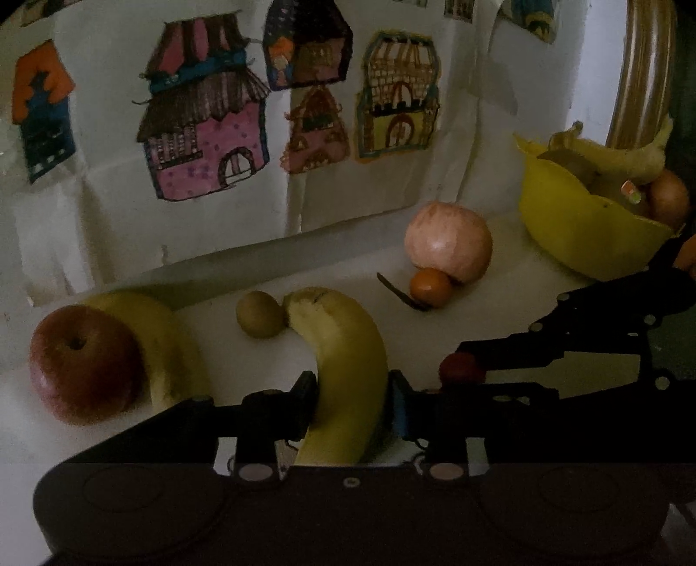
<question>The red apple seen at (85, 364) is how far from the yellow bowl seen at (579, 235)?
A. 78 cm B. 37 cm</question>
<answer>B.</answer>
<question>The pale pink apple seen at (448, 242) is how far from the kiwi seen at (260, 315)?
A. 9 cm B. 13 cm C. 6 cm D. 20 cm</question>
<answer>B.</answer>
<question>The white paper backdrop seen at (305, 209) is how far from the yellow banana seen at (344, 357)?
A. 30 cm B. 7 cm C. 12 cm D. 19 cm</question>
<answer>C.</answer>
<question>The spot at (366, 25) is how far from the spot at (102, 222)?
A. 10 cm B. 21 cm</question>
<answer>B.</answer>
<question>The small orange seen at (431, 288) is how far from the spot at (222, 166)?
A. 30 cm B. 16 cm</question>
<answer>B.</answer>
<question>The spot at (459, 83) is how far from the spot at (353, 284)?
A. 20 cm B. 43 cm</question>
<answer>A.</answer>
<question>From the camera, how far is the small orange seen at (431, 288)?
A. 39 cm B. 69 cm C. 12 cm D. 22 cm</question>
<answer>D.</answer>
